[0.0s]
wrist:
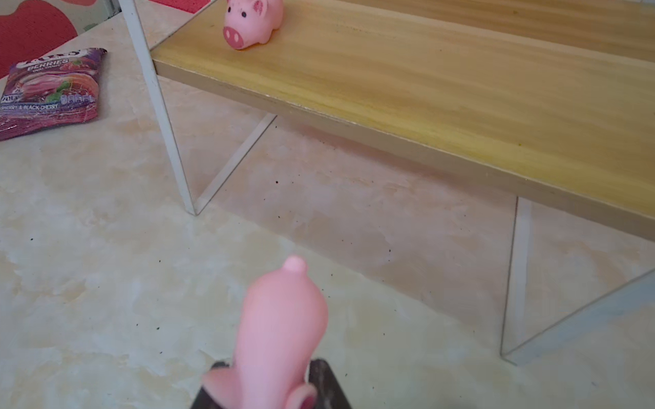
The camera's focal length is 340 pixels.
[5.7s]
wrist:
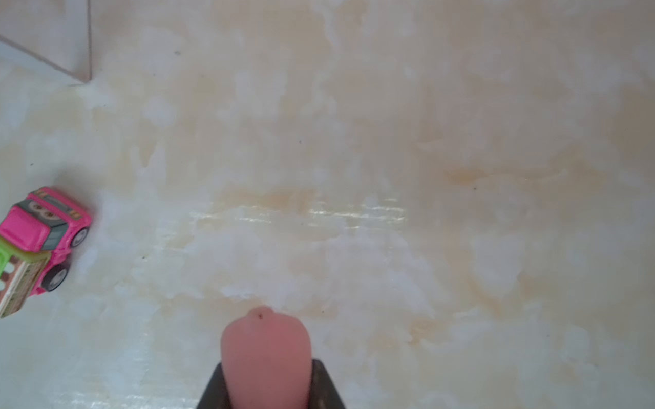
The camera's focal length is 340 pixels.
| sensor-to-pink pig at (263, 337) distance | 3.2 in. |
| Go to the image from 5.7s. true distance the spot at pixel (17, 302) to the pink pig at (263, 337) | 5.2 in. |
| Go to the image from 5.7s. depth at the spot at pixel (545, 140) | 7.3 in. |
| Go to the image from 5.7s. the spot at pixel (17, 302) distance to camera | 5.3 in. |
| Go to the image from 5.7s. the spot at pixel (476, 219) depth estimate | 7.2 in. |
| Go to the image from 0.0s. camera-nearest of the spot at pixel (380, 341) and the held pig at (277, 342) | The held pig at (277, 342). |
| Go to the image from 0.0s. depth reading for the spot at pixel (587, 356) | 11.6 in. |
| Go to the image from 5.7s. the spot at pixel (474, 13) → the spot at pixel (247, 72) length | 4.5 in. |
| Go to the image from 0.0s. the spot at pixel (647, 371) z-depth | 11.5 in. |
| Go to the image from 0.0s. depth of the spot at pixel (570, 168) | 6.7 in. |
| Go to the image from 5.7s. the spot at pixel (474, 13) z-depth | 7.1 in. |
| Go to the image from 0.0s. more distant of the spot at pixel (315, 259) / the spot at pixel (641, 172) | The spot at pixel (315, 259). |
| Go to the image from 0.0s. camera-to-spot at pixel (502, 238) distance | 13.7 in. |
